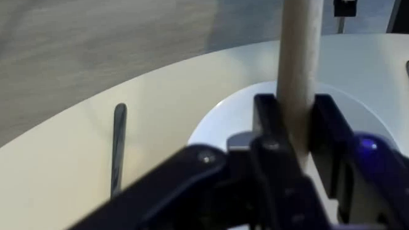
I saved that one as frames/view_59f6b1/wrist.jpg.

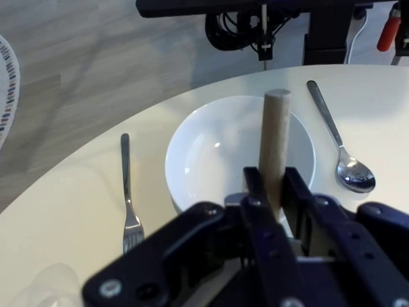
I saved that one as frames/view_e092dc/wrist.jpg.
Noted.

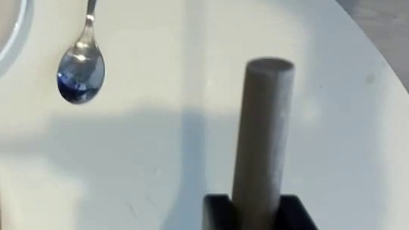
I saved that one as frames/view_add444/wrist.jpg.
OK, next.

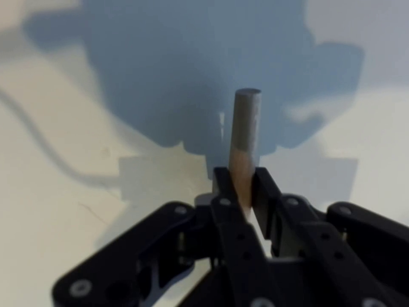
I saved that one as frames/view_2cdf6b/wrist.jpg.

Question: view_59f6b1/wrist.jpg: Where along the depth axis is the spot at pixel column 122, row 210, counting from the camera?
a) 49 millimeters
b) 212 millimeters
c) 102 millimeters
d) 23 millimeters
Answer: c

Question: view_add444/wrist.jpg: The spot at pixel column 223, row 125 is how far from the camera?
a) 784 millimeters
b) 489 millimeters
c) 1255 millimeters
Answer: b

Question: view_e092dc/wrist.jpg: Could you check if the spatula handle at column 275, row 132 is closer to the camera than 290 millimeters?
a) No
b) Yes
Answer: b

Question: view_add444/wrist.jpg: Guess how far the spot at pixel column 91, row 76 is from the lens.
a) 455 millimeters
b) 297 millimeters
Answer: a

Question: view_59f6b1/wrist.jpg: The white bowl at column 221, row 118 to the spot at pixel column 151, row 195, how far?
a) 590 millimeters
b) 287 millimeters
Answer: b

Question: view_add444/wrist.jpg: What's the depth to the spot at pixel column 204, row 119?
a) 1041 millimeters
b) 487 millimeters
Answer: b

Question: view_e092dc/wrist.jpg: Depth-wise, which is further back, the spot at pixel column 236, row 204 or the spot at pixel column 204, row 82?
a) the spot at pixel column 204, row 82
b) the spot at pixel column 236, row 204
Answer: a

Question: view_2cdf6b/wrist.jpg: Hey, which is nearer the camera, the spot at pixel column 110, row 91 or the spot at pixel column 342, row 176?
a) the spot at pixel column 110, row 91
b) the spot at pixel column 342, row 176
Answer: a

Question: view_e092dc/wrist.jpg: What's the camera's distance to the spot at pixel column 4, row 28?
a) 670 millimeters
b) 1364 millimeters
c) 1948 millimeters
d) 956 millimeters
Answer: c

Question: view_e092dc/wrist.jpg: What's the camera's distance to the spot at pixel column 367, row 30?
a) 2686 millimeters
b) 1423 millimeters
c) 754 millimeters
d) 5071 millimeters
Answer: b

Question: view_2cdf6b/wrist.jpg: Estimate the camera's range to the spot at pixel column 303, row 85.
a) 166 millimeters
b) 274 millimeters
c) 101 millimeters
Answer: a

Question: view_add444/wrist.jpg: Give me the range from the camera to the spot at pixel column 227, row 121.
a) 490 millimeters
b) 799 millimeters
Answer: a

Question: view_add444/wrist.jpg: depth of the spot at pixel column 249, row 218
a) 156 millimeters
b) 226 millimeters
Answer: a

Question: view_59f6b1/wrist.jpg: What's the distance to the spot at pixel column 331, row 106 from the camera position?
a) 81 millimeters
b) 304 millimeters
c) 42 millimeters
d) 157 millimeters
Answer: d

